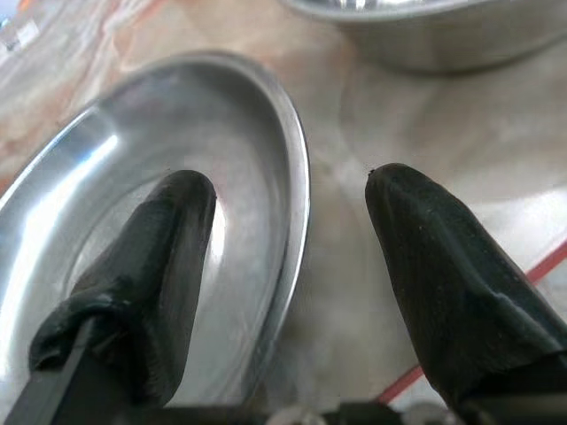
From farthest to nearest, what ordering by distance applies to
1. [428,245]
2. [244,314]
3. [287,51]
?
[287,51]
[244,314]
[428,245]

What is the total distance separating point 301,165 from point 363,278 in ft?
0.126

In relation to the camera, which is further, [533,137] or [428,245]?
[533,137]

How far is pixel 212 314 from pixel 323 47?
0.406ft

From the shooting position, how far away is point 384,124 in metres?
0.130

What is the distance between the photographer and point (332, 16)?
9.7 cm

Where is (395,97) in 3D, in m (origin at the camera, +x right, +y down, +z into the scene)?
(0.041, -0.041, 0.131)

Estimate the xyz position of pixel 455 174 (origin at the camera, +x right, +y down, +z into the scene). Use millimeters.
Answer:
(53, -10, 109)

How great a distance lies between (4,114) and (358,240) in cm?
36.5

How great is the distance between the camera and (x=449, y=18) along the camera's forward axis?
3.45 inches

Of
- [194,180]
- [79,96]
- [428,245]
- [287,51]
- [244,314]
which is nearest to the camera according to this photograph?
[428,245]

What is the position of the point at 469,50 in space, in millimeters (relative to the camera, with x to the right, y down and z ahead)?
(56, -47, 106)

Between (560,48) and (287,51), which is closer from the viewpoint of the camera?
(560,48)

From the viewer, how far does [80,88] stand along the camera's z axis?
0.279 meters

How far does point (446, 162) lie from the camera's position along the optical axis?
113 mm

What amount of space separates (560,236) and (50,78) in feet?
1.292

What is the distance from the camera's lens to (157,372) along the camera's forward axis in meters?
0.061

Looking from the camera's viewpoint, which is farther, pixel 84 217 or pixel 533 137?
pixel 84 217

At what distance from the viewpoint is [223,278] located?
13.1 centimetres

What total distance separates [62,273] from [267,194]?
118 millimetres

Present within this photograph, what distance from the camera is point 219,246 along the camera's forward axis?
13.9 centimetres

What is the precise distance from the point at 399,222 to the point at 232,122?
0.099 meters

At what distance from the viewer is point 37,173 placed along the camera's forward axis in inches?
7.54
